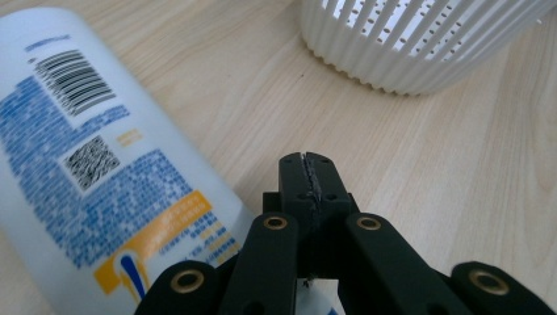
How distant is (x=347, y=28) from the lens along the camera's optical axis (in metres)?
0.132

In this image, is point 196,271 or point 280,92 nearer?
point 196,271

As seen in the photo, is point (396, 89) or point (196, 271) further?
point (396, 89)

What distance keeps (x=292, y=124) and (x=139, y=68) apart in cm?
8.2

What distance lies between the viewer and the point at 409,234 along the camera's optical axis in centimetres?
12.8

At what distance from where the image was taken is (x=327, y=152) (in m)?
0.139

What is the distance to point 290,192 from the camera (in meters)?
0.081

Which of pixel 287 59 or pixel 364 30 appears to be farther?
pixel 287 59

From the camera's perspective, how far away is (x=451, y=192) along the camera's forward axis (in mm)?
140

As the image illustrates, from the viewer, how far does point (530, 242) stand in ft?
0.444

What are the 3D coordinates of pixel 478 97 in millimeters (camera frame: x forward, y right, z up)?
(172, 121, 36)

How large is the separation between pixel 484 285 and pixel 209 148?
108 mm

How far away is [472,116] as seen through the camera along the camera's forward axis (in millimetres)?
164

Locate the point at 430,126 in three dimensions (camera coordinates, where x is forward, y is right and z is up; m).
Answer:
(0.156, 0.083, 0.017)

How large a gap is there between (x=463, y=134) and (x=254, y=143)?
0.116 meters

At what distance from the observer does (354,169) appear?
13.7 centimetres

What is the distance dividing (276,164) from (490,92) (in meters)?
0.146

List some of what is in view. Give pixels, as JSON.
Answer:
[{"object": "bottle", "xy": [99, 163]}]
